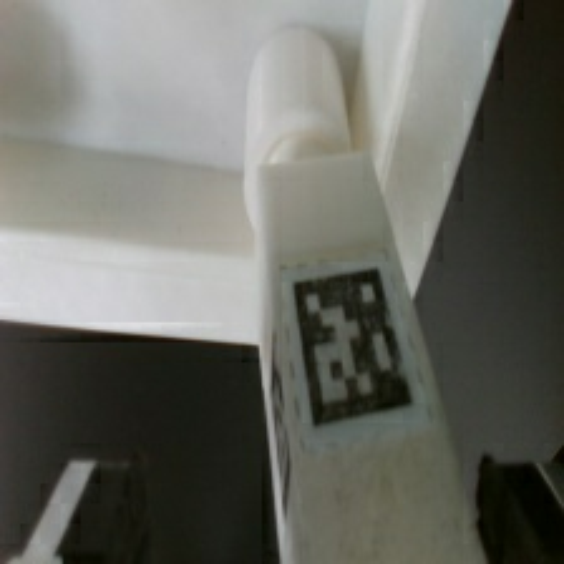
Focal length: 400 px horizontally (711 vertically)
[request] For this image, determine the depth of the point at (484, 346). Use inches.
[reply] 7.9 in
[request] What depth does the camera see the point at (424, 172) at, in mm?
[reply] 116 mm
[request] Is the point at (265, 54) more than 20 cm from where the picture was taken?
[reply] no
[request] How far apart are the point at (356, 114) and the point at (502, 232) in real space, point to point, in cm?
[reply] 8.3 cm
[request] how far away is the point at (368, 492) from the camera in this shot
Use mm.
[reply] 70 mm
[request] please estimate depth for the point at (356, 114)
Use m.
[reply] 0.126 m
